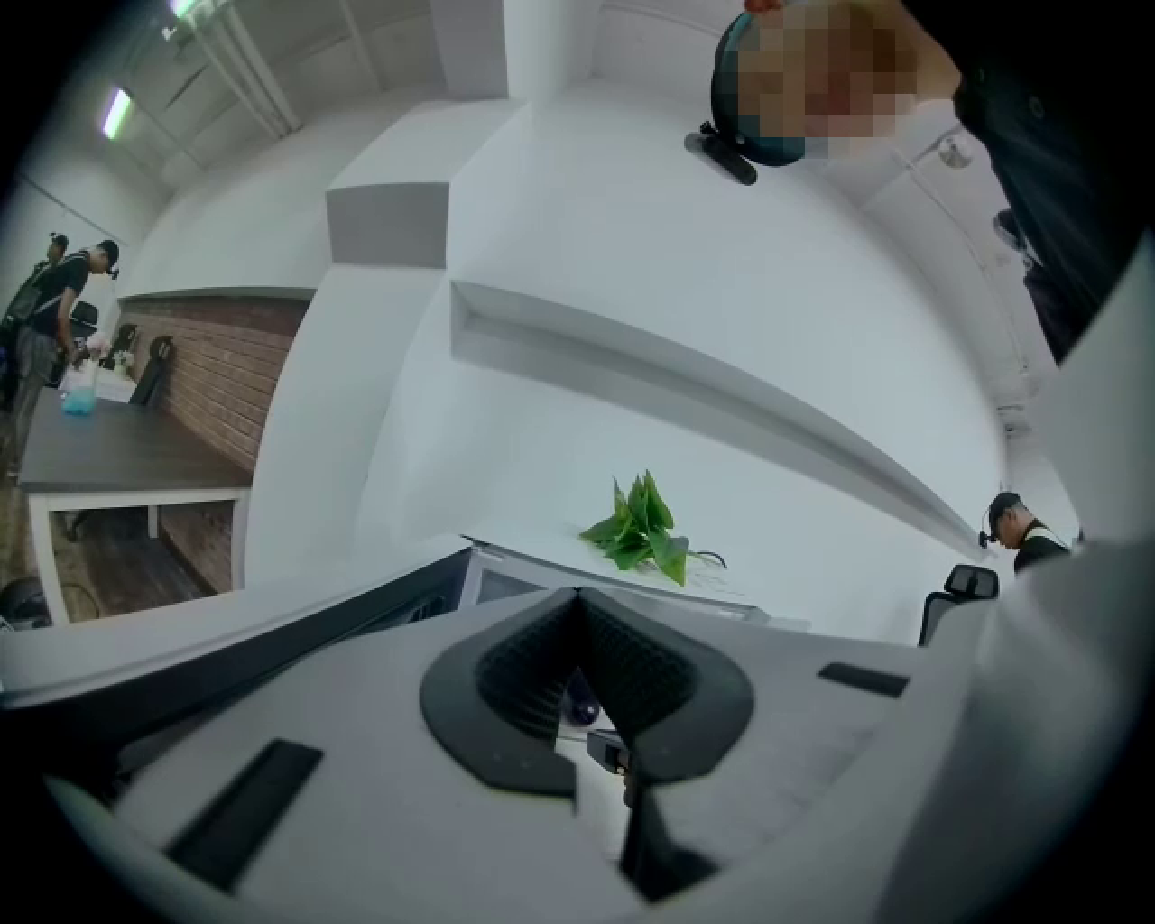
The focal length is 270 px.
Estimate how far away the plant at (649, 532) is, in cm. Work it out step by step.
Real size ~ 12.2 cm
Edges: (613, 503), (686, 562)
Size in pixels = sqrt((686 - 613)**2 + (562 - 503)**2) = 94 px
Depth = focal length * real size / size in pixels = 270 * 12.2 / 94 = 35.0 cm
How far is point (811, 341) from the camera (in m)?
0.626
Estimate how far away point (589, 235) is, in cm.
58.4
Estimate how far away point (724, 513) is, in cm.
74.7
